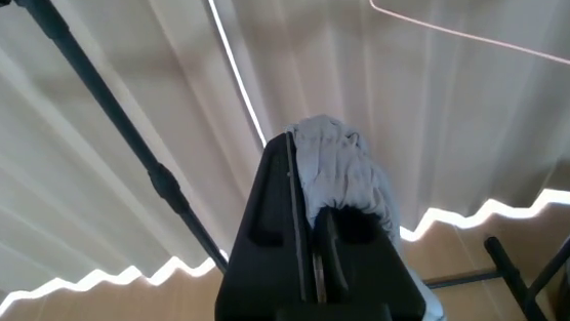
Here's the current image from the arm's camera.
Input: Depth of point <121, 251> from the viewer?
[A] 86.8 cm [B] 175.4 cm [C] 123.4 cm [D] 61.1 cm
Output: C
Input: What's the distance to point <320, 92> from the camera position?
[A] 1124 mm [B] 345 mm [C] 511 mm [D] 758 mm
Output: D
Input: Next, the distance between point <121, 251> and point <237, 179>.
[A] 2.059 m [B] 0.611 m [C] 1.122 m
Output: B
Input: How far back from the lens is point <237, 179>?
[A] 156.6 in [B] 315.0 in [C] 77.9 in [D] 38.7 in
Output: D
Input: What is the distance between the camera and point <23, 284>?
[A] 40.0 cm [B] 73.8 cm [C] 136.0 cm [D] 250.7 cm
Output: C
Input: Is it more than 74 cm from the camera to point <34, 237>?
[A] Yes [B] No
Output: A
